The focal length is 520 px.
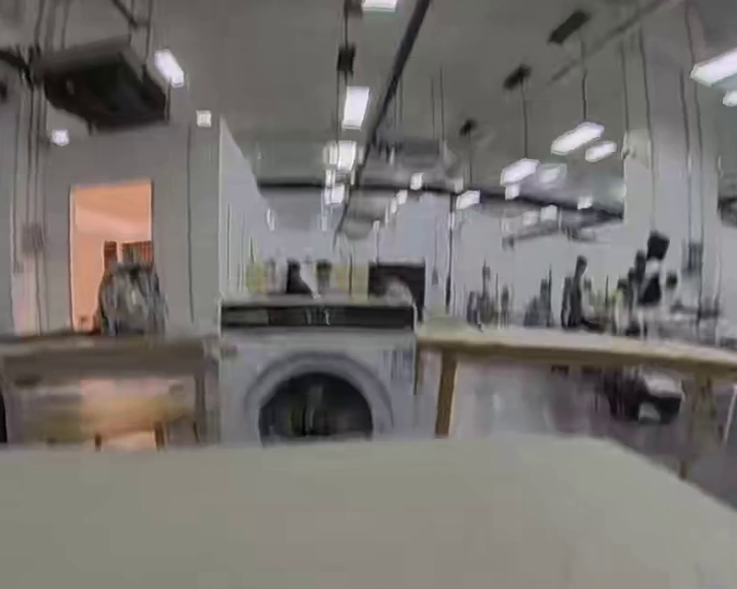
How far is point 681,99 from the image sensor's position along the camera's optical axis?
6.117 meters

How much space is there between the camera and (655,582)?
0.481 meters

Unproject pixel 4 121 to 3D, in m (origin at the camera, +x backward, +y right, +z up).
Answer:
(-5.297, -4.239, 2.444)

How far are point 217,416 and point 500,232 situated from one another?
7.552 m

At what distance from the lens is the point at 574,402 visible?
16.104 feet

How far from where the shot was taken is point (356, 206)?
8.655 meters

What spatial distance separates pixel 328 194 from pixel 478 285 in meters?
2.817

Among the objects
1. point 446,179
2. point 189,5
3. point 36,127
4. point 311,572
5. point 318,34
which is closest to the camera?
point 311,572

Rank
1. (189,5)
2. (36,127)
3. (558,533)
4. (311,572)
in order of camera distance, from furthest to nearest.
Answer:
(189,5) → (36,127) → (558,533) → (311,572)

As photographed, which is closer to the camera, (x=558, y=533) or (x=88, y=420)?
(x=558, y=533)

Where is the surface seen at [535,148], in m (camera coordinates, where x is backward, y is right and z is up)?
(-8.926, 2.895, 2.670)

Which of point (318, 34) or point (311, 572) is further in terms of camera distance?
point (318, 34)

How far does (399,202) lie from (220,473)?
8.120 meters

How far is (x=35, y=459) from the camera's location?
0.845m

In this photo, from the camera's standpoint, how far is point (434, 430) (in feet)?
5.496

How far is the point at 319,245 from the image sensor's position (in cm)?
860.3

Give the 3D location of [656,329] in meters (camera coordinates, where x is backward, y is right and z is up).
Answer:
(-4.007, 2.390, -0.156)

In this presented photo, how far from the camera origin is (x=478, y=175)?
354.38 inches

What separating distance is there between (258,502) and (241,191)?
7507mm

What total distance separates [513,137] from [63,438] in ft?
29.042

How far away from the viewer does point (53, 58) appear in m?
4.671

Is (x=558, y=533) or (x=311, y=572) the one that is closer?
(x=311, y=572)

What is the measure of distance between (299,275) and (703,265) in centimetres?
510.6
